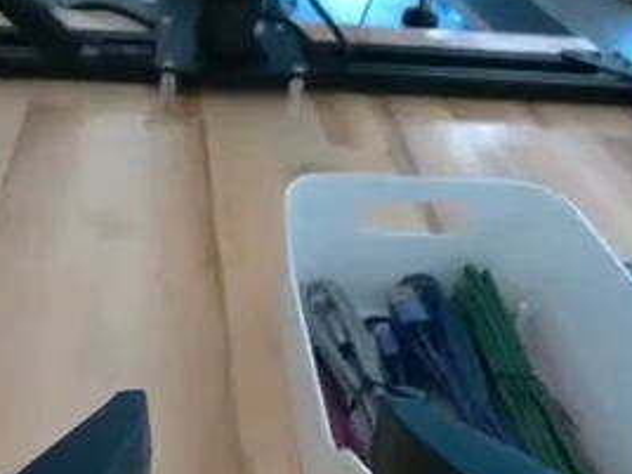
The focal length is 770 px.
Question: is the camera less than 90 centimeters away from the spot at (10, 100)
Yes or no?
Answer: Yes

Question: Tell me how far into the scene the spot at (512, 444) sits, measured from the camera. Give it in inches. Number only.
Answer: 12.6

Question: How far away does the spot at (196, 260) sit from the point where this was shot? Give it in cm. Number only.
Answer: 43.6

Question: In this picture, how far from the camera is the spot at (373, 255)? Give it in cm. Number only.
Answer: 38.6

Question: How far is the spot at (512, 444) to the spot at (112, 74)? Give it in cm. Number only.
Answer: 44.8

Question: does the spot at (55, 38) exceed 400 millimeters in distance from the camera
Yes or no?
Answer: Yes

